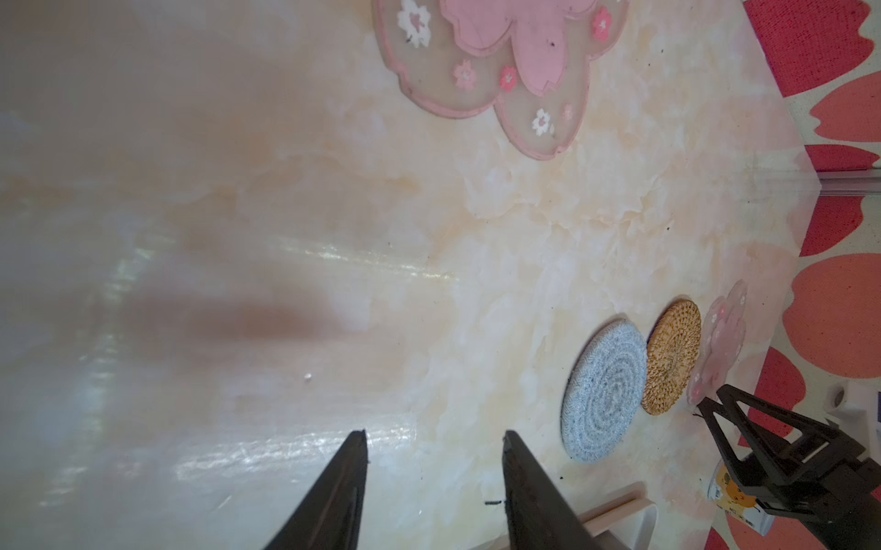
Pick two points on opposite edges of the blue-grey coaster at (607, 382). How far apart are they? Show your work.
Real size: about 10.5 cm
Edges: (577, 459), (632, 324)
Size in the image = sqrt((632 - 577)^2 + (459 - 324)^2) = 146 px
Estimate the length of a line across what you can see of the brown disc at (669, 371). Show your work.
Real size: about 11.0 cm
Edges: (665, 411), (678, 301)
Size in the image = sqrt((678 - 665)^2 + (411 - 301)^2) = 111 px
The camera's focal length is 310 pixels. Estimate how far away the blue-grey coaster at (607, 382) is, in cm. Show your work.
Depth = focal length * real size / size in the image = 310 * 10.5 / 146 = 22.3 cm
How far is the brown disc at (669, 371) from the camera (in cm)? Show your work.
Depth = focal length * real size / size in the image = 310 * 11.0 / 111 = 30.7 cm
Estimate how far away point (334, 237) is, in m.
0.114
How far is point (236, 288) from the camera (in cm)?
10.1
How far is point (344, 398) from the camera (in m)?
0.128
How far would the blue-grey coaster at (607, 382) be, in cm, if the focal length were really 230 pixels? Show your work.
Depth = focal length * real size / size in the image = 230 * 10.5 / 146 = 16.5 cm
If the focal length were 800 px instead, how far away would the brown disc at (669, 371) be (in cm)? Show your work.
Depth = focal length * real size / size in the image = 800 * 11.0 / 111 = 79.3 cm
